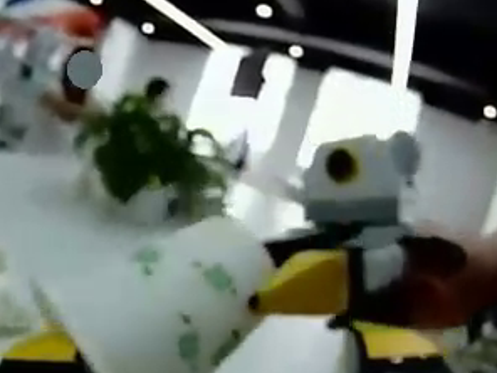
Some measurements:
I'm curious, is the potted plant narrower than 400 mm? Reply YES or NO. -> YES.
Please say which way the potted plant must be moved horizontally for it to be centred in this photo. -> right
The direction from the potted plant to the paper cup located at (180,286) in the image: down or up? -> down
